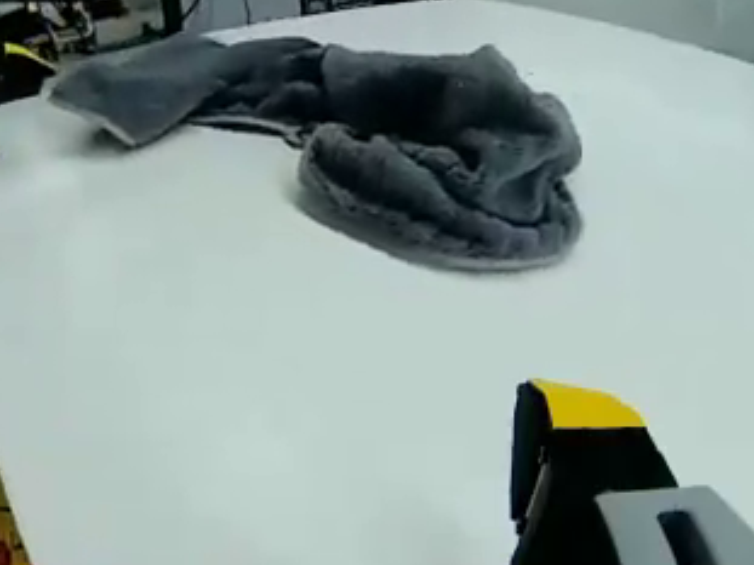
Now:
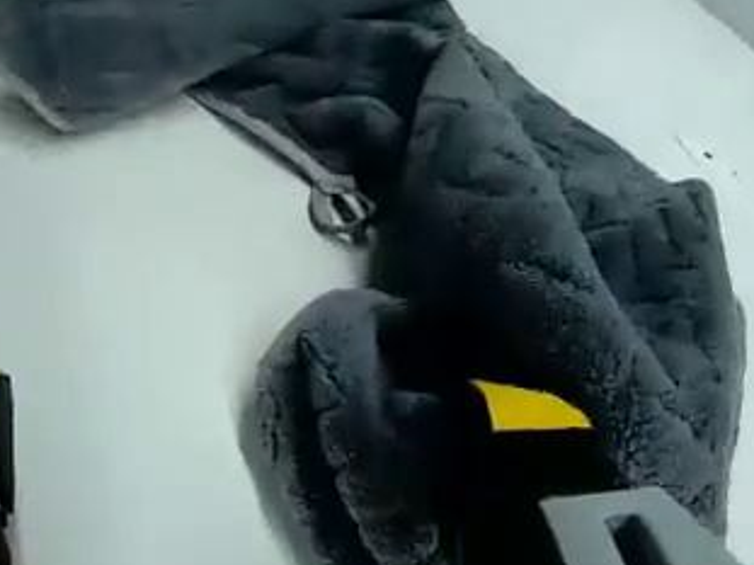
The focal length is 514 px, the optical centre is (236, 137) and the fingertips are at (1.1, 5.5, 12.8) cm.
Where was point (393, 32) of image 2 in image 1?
[297, 57]
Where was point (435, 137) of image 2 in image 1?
[336, 67]
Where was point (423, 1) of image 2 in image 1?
[306, 45]
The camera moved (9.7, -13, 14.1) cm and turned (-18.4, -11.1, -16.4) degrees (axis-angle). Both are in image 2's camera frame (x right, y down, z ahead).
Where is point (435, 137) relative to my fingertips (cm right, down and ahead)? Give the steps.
Same point in image 1: (336, 67)
Lens distortion: small
Corrected for the turn = (336, 67) rotated by (18.4, 11.1, 16.4) degrees = (505, -71)
Disparity in y = -71 − 137 = -208 px
Pixels from centre = -71 − 137 = -208 px
Depth = (focal length × move down − pixels from centre × move ahead) / disparity = (514 × (-13) − (-208) × 14.1) / (-208) = (-6682 − (-2932.8)) / (-208) = -3749.2 / (-208) = 18.0 cm
Right of the camera ≈ 7.3 cm
Down from the camera ≈ 0.0 cm
Offset = (right, down, depth) − fingertips = (7.3, 0.0, 18.0) − (1.1, 5.5, 12.8) = (6.2, -5.5, 5.2) cm
Would closing now pinch that exact spot? no
